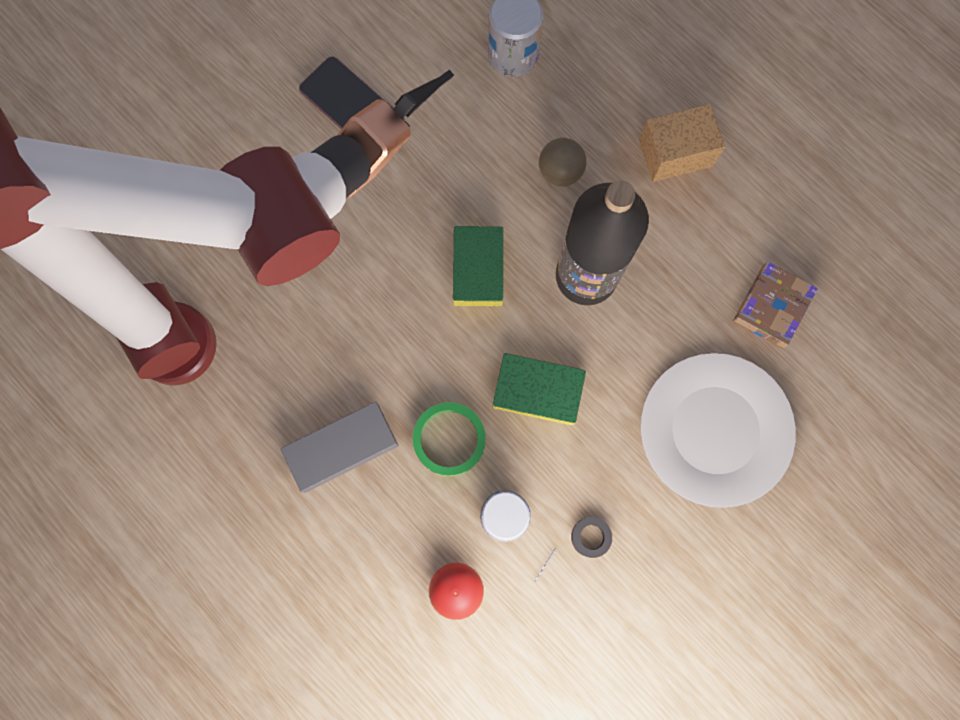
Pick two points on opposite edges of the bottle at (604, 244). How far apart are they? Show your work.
Real size ≈ 8.4 cm
Edge pixels: (568, 226), (632, 258)
Size in pixels = √((632 - 568)² + (258 - 226)²) = 72 px
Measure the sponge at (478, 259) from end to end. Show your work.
Real size ≈ 11.1 cm
Edge pixels: (478, 226), (478, 305)
Size in pixels = 305 - 226 = 79 px
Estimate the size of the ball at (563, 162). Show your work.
Real size ≈ 6.4 cm
Edge pixels: (563, 138), (563, 186)
Size in pixels = 186 - 138 = 48 px
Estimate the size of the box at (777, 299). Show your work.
Real size ≈ 9.6 cm
Edge pixels: (759, 335), (791, 275)
Size in pixels = √((791 - 759)² + (335 - 275)²) = 68 px
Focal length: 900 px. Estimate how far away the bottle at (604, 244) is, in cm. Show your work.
Distance from the camera = focal length · real size / size in pixels = 900 · 8.4 / 72 = 105.0 cm
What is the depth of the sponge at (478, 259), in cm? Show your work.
Distance from the camera = focal length · real size / size in pixels = 900 · 11.1 / 79 = 126.5 cm
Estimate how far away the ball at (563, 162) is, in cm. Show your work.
Distance from the camera = focal length · real size / size in pixels = 900 · 6.4 / 48 = 120.0 cm
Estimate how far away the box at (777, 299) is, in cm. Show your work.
Distance from the camera = focal length · real size / size in pixels = 900 · 9.6 / 68 = 127.1 cm
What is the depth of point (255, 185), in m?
0.771
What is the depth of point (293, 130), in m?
1.302
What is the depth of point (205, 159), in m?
1.294
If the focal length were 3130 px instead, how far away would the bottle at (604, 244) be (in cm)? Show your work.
Distance from the camera = focal length · real size / size in pixels = 3130 · 8.4 / 72 = 365.2 cm
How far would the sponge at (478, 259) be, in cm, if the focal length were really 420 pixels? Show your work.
Distance from the camera = focal length · real size / size in pixels = 420 · 11.1 / 79 = 59.0 cm
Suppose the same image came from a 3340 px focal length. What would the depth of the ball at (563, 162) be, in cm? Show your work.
Distance from the camera = focal length · real size / size in pixels = 3340 · 6.4 / 48 = 445.3 cm
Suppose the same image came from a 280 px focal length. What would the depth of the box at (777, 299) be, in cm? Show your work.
Distance from the camera = focal length · real size / size in pixels = 280 · 9.6 / 68 = 39.5 cm
